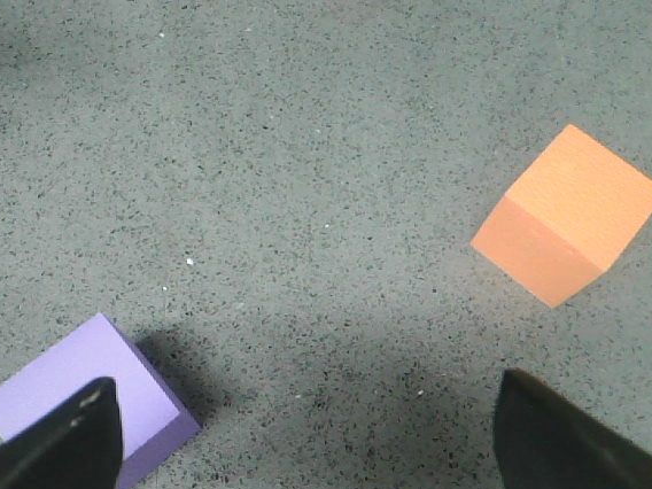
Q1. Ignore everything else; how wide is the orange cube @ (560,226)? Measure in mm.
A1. Roughly 59 millimetres

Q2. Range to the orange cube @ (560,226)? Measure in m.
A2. Roughly 0.278 metres

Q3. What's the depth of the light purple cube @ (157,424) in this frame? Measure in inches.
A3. Roughly 9.4 inches

